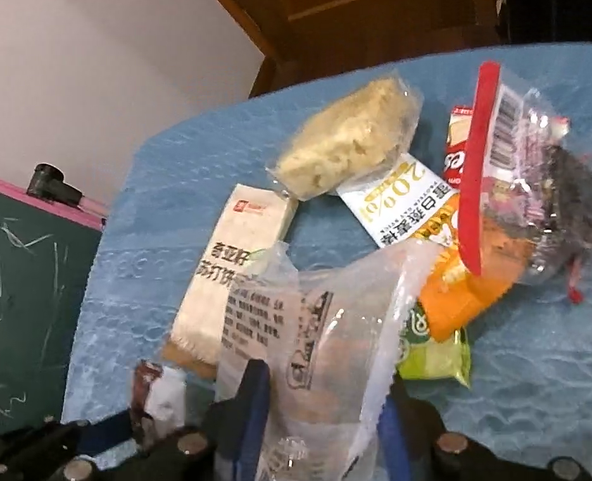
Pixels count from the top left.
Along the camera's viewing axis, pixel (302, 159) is 20.5cm out.
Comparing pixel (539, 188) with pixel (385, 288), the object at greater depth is pixel (539, 188).
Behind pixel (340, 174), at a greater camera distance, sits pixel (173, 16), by 88.5cm.
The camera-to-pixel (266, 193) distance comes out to 24.9cm.
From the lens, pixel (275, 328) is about 11.8cm away.
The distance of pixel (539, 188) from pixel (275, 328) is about 11.3cm.
